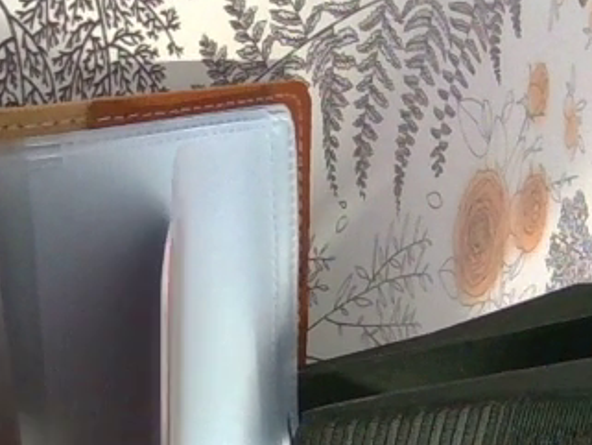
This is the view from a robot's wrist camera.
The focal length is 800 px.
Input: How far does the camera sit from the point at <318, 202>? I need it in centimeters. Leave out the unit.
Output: 17.5
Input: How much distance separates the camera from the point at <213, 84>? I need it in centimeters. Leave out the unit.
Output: 14.3
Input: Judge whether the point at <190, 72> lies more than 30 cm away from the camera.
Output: No.
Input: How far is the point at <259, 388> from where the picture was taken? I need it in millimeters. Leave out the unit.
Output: 149
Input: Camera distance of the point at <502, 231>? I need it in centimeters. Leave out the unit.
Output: 26.5
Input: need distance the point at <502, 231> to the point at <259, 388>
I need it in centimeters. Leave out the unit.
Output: 13.8
